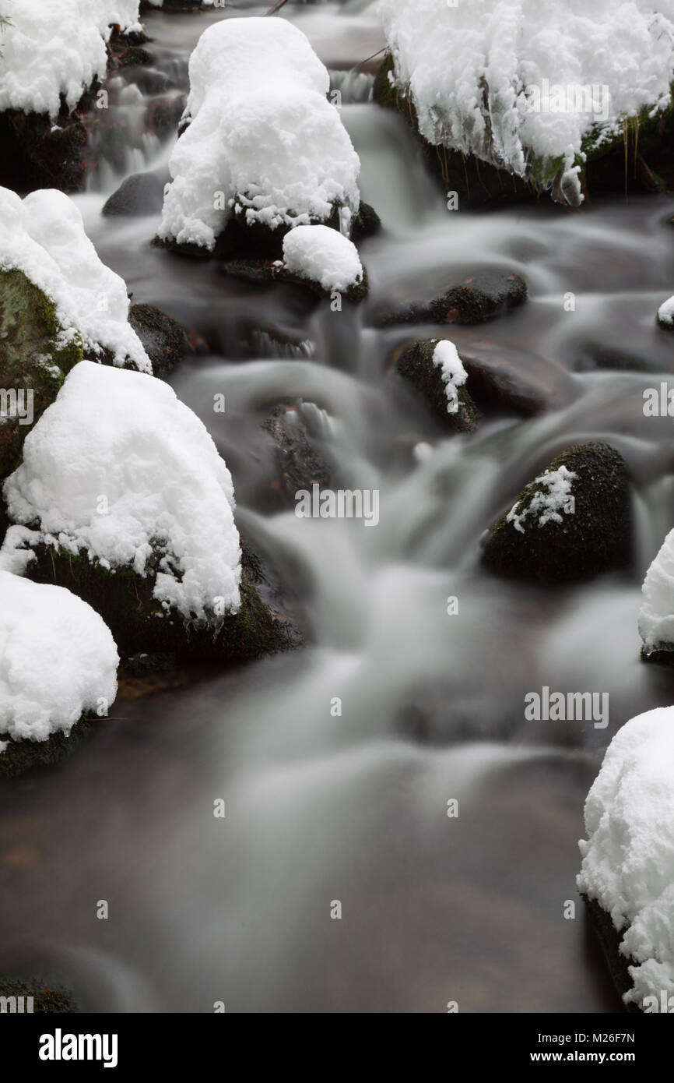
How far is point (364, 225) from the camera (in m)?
8.281
